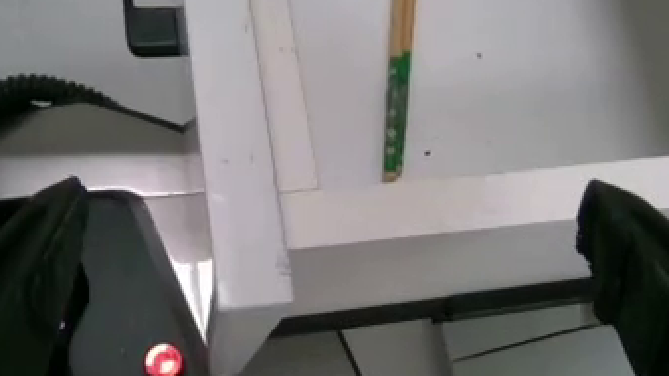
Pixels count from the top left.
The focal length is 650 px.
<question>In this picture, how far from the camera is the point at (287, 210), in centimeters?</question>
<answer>18.4 centimeters</answer>
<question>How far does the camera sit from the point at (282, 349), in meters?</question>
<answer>0.435 meters</answer>
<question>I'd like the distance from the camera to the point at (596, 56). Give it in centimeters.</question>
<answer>39.8 centimeters</answer>
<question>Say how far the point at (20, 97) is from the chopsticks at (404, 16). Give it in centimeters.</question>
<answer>30.0 centimeters</answer>
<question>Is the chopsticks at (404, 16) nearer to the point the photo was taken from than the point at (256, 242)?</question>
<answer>no</answer>
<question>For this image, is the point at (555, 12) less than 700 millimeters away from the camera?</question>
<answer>yes</answer>
